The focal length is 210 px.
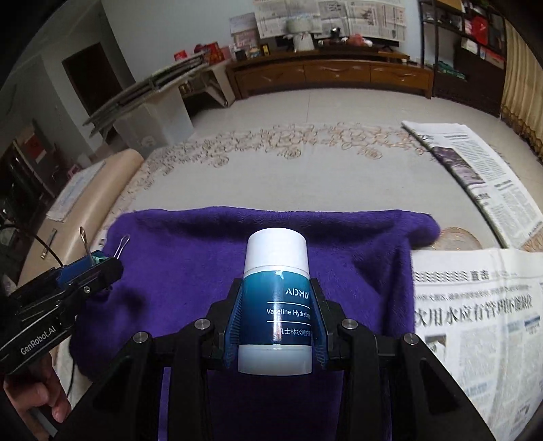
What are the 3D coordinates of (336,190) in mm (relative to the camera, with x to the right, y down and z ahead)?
(68, -47, 224)

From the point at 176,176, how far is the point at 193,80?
1.843m

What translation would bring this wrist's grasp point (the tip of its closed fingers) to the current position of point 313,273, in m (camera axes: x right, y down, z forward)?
(0.030, -0.002, 0.038)

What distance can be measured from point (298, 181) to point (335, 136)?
0.115 meters

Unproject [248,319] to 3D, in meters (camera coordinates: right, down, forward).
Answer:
(-0.013, 0.041, 0.092)

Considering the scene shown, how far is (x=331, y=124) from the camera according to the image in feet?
1.017

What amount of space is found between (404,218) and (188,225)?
0.198m

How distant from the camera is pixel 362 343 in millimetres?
63

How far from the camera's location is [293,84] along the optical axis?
150.3cm

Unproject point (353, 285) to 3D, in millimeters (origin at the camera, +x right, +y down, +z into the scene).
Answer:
(62, 43, 155)

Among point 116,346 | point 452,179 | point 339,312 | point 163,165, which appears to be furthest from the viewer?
point 163,165

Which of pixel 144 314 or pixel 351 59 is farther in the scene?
pixel 351 59

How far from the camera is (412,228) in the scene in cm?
12.9

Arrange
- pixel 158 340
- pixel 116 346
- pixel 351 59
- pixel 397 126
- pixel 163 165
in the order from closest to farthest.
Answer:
pixel 158 340 → pixel 116 346 → pixel 397 126 → pixel 163 165 → pixel 351 59

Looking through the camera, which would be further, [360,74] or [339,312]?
[360,74]

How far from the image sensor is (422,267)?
15.2 cm

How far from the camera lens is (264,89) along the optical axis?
1585 mm

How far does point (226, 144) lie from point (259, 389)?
35.2cm

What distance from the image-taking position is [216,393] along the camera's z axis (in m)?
0.124

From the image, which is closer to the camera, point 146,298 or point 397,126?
point 146,298

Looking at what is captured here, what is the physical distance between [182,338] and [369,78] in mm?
1975

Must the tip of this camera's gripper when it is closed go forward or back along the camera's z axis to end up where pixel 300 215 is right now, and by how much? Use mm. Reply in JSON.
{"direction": "forward", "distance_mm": 36}

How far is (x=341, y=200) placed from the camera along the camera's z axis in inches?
8.43

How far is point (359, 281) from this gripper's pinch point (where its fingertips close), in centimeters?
7.1

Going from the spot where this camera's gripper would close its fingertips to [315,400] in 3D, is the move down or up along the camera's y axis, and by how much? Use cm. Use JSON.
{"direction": "down", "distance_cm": 8.3}

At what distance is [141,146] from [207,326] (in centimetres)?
170.5

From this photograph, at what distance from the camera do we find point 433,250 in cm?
15.6
